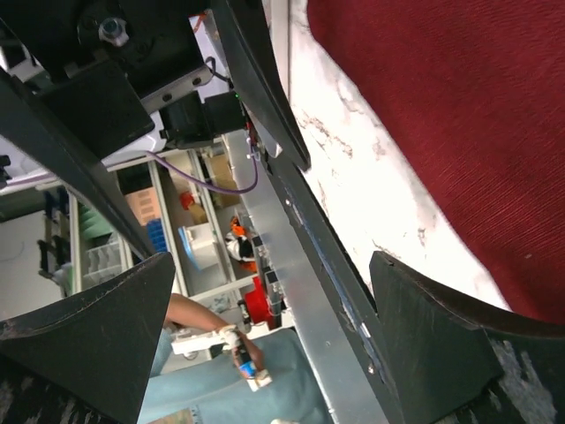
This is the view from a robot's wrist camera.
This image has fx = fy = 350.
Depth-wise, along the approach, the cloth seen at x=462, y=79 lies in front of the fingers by 1.8 in.
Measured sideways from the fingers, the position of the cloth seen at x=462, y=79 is 3.0 in to the right.
